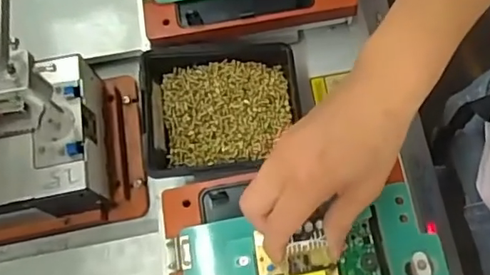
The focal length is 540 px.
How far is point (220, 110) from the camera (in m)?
0.469
